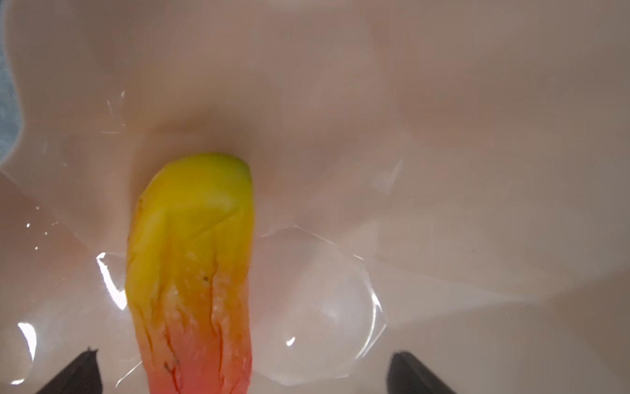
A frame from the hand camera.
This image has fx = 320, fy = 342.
Q1. Give me the depth of the surface at (366, 229).
A1. Approximately 0.131 m.

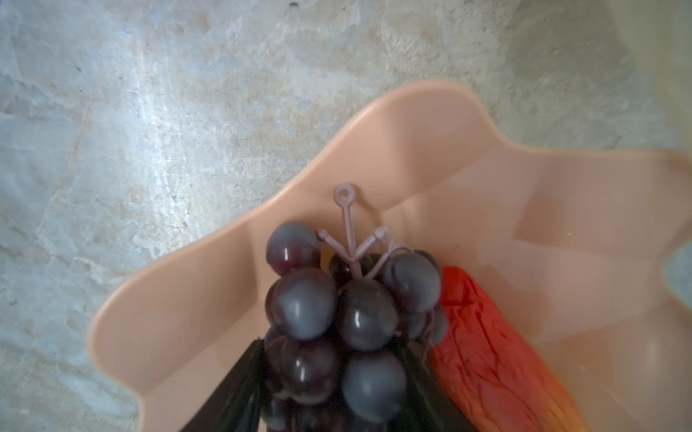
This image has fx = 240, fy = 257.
Q2. Give me the depth of the surface at (163, 52).
A2. Approximately 0.113 m.

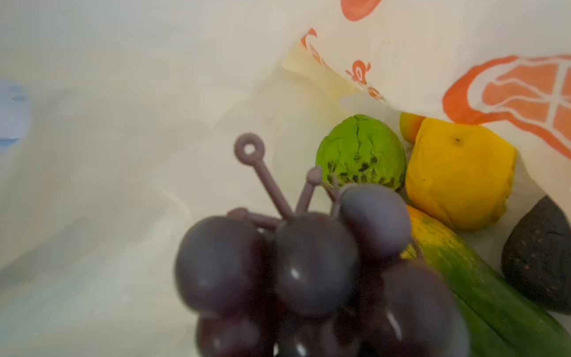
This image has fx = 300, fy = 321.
Q3. Give me the depth of the surface at (432, 197).
A3. Approximately 0.174 m.

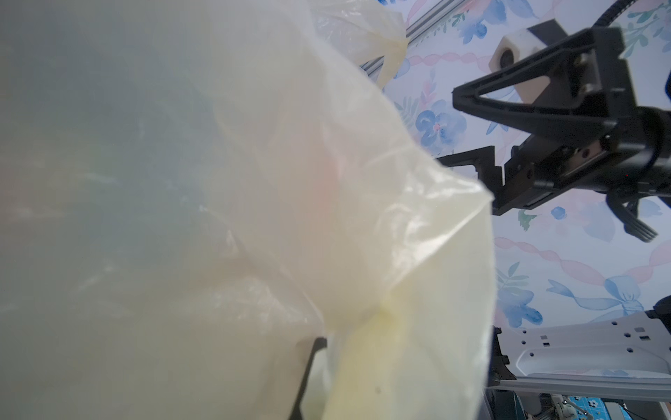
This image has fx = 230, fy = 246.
Q4. Give me the depth of the surface at (583, 40).
A4. Approximately 0.142 m.

